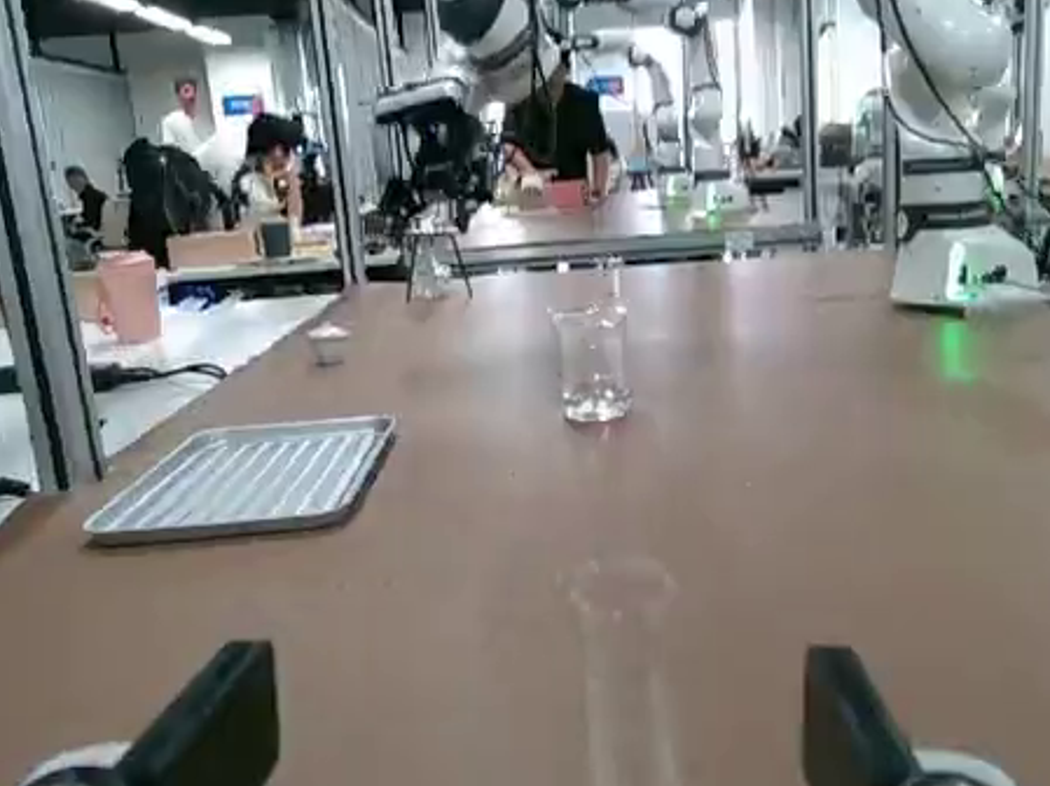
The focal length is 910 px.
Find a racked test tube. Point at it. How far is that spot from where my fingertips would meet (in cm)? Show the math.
Where the fingertips would meet: at (545, 656), depth ≈ 15.6 cm
Racked test tube: at (623, 724), depth ≈ 40.8 cm
Ahead = object depth − fingertip depth = 40.8 − 15.6 = 25.2 cm
Right of the fingertips ≈ 2.2 cm
Down from the fingertips ≈ 11.3 cm
Distance = √(ahead² + right² + down²) = √(25.2² + 2.2² + 11.3²) = 27.7 cm
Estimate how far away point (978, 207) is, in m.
1.251
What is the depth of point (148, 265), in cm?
154.4
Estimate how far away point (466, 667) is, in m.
0.463
